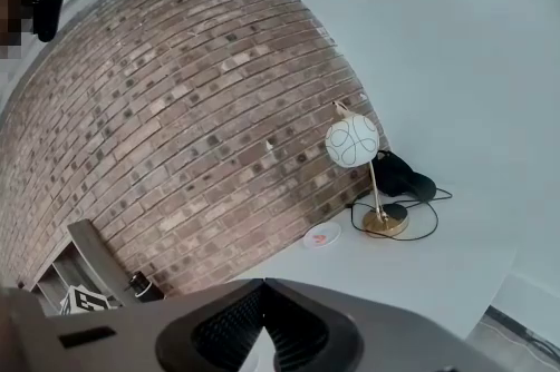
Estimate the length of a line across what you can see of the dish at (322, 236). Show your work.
True span ≈ 15.3 cm
Opposite edges: (302, 242), (340, 228)
Span in pixels = √((340 - 302)² + (242 - 228)²) = 40 px
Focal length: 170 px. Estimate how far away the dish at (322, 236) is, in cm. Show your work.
Distance from the camera = focal length · true span / span in pixels = 170 · 15.3 / 40 = 65.0 cm
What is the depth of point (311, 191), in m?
0.674
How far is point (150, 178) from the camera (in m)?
0.577
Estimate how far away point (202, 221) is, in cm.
63.1
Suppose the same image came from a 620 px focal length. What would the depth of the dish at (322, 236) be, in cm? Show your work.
Distance from the camera = focal length · true span / span in pixels = 620 · 15.3 / 40 = 237.2 cm
